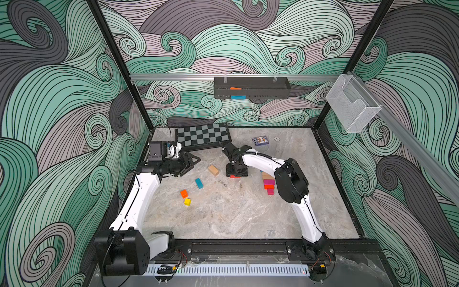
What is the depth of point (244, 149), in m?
0.742
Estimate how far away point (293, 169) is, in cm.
58.8
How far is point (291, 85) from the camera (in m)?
1.035
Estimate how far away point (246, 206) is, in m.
0.877
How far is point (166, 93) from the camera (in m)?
1.078
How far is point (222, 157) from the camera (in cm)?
106.9
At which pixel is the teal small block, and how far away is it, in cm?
(200, 184), 94.0 cm
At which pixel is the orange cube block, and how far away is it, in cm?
(184, 193), 89.6 cm
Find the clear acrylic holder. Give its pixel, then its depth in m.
(351, 103), 0.795 m
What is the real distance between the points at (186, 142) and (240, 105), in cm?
42.1
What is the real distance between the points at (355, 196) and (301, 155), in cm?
33.5
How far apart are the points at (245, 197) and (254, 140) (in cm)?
38.8
